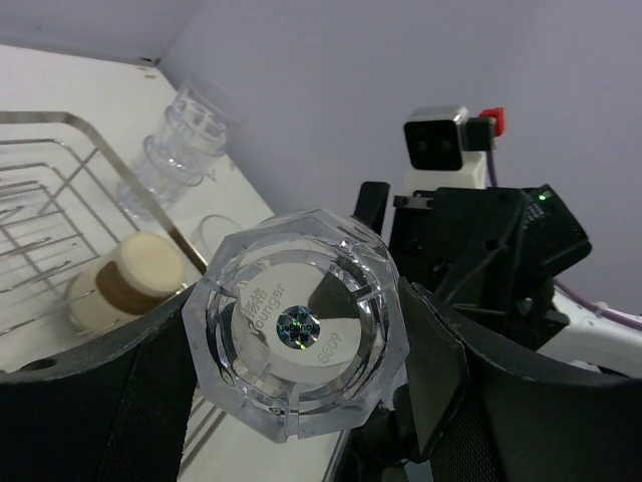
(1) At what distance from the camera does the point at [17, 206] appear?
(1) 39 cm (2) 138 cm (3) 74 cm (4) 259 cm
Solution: (1) 39 cm
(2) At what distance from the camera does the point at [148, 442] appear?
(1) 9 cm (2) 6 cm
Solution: (1) 9 cm
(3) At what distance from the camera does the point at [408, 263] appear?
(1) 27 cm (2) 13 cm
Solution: (1) 27 cm
